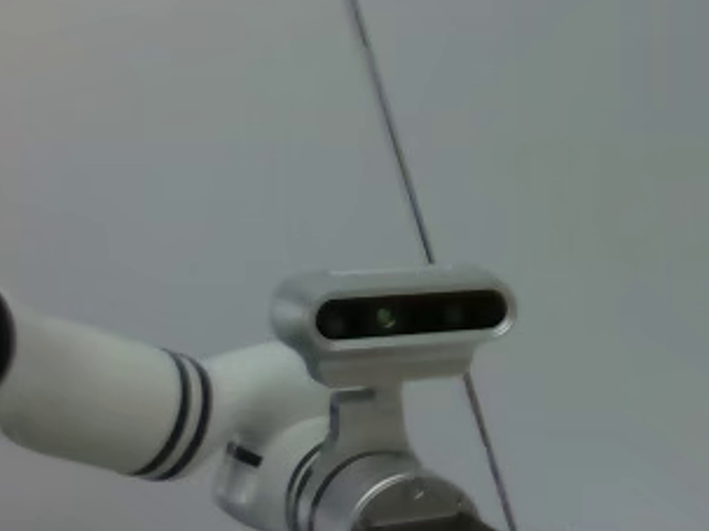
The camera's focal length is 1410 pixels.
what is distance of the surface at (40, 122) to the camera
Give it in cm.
88.2 cm

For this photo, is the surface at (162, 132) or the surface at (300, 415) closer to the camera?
the surface at (300, 415)

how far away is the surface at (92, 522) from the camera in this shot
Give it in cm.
90.2 cm

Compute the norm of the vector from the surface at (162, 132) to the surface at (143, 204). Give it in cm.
4.6 cm

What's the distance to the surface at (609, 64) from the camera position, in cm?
90.2 cm

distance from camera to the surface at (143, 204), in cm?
88.9 cm

